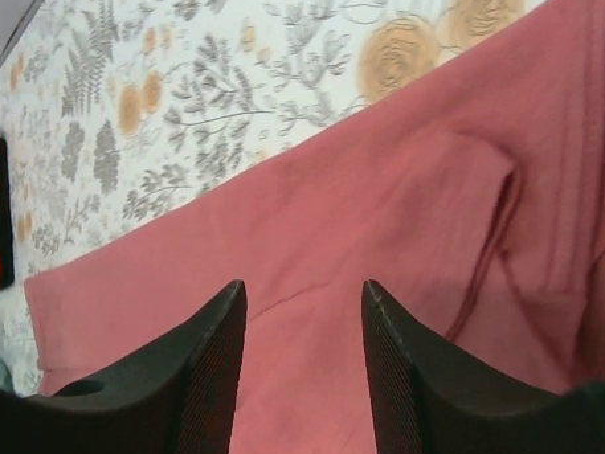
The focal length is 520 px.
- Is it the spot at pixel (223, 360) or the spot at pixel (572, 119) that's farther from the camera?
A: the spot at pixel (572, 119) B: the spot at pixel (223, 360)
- A: the spot at pixel (572, 119)
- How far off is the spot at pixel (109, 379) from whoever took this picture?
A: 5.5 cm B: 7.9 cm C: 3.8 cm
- B: 7.9 cm
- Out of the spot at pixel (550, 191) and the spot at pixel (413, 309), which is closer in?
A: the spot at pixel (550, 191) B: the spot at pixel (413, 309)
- A: the spot at pixel (550, 191)
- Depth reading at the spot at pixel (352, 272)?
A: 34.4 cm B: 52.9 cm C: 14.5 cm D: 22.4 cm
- D: 22.4 cm
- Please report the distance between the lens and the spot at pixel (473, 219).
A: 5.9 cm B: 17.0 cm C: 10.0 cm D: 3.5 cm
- B: 17.0 cm
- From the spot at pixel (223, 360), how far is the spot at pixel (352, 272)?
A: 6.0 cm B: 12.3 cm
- B: 12.3 cm
